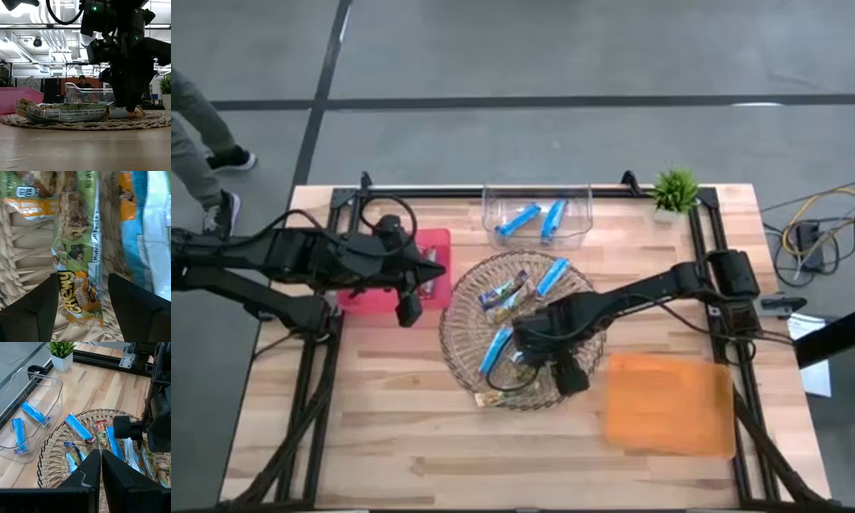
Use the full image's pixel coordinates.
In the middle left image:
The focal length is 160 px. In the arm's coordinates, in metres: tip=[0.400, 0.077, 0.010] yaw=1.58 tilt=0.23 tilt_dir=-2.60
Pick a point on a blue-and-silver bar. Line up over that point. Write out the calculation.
Blue-and-silver bar: pixel (158, 233)
Going straight down, the gripper lands at: (87, 281)
Gap right in the picture ≈ 0.042 m
Gap up in the picture ≈ 0.035 m
Picture right, in the arm's axes = (cos(yaw), sin(yaw)) = (cos(1.58), sin(1.58)) = (-0.009, 1.000)
Picture up, in the arm's axes = (-sin(yaw), cos(yaw)) = (-1.000, -0.009)
Move = gap right × picture right + gap up × picture up = 0.042 × (-0.009, 1.000) + 0.035 × (-1.000, -0.009) = (-0.035, 0.042) m
Target = tip + move = (0.400, 0.077) + (-0.035, 0.042) = (0.365, 0.119) m
Distance to move = √((-0.035)² + 0.042²) = 0.055 m
Lined up already (within 0.02 m)? 0.055 ≥ 0.02, so no
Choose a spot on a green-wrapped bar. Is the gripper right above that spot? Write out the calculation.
Green-wrapped bar: pixel (78, 261)
Going straight down, the gripper lands at: (87, 281)
Gap right in the picture ≈ -0.005 m
Gap up in the picture ≈ 0.017 m
Picture right, in the arm's axes = (cos(yaw), sin(yaw)) = (cos(1.58), sin(1.58)) = (-0.009, 1.000)
Picture up, in the arm's axes = (-sin(yaw), cos(yaw)) = (-1.000, -0.009)
Move = gap right × picture right + gap up × picture up = -0.005 × (-0.009, 1.000) + 0.017 × (-1.000, -0.009) = (-0.017, -0.005) m
Target = tip + move = (0.400, 0.077) + (-0.017, -0.005) = (0.383, 0.072) m
Distance to move = √((-0.017)² + (-0.005)²) = 0.018 m
Lined up (within 0.02 m)? 0.018 < 0.02, so yes
